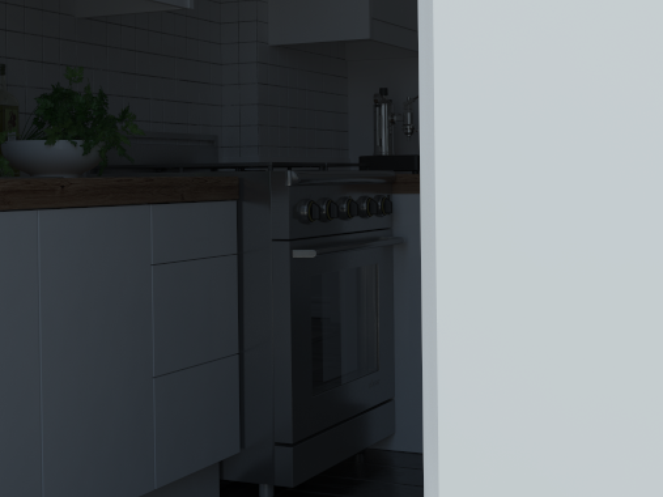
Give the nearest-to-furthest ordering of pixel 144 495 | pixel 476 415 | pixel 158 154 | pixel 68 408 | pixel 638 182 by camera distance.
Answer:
pixel 638 182, pixel 476 415, pixel 68 408, pixel 144 495, pixel 158 154

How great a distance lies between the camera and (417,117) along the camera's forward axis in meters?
4.43

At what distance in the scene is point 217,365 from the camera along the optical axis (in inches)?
118

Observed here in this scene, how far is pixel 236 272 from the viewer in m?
3.07

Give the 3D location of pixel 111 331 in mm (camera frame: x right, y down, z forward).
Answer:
(-489, 183, 2583)

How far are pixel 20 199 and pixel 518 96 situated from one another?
1.98 m

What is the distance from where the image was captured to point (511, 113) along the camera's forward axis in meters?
0.43

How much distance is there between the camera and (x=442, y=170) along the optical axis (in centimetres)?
45

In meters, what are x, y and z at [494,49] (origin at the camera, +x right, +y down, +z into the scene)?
(0.06, -0.08, 0.43)

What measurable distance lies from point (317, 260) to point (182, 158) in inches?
30.4

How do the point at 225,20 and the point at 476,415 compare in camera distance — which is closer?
the point at 476,415

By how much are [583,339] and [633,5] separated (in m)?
0.12

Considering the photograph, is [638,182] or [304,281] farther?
[304,281]

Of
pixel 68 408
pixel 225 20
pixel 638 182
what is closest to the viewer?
pixel 638 182

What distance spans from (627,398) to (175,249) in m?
2.44

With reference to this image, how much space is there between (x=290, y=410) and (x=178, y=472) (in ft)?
1.18

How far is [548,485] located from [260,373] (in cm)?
267

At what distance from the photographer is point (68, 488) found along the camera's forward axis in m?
2.46

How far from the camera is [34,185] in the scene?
2329 millimetres

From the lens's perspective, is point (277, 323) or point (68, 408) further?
point (277, 323)

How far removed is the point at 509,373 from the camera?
17.3 inches

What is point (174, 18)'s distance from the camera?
369cm

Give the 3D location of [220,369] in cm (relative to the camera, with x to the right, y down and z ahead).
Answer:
(-29, 31, 301)
